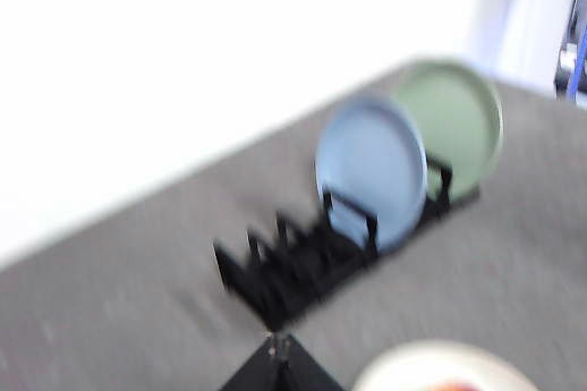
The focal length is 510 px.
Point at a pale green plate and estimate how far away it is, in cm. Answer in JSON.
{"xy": [451, 104], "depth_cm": 75.0}
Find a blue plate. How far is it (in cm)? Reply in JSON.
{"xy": [371, 155], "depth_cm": 70.8}
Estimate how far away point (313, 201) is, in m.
0.835
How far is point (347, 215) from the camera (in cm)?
74.3
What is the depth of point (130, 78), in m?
0.802
